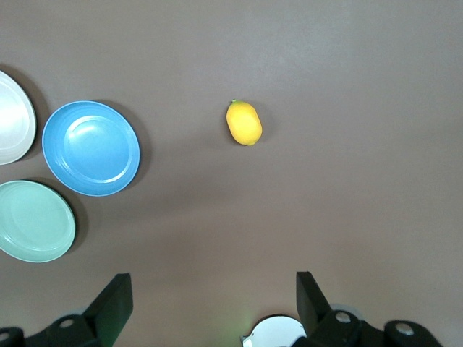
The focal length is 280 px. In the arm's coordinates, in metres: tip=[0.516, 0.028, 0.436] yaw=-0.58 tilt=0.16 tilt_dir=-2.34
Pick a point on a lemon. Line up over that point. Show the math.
Lemon: pixel (243, 121)
Going straight down, the gripper lands at: (232, 146)
Error right in the picture: about 0.022 m
Error up in the picture: about 0.058 m
Picture right, in the arm's axes = (cos(yaw), sin(yaw)) = (cos(-0.58), sin(-0.58)) = (0.836, -0.548)
Picture up, in the arm's axes = (-sin(yaw), cos(yaw)) = (0.548, 0.836)
Move = error right * picture right + error up * picture up = 0.022 * (0.836, -0.548) + 0.058 * (0.548, 0.836) = (0.050, 0.036) m
Goal = tip + move = (0.516, 0.028) + (0.050, 0.036) = (0.566, 0.064) m
Distance to move = sqrt(0.050^2 + 0.036^2) = 0.062 m
Lined up to begin with (within 0.02 m)? 0.062 >= 0.02, so no
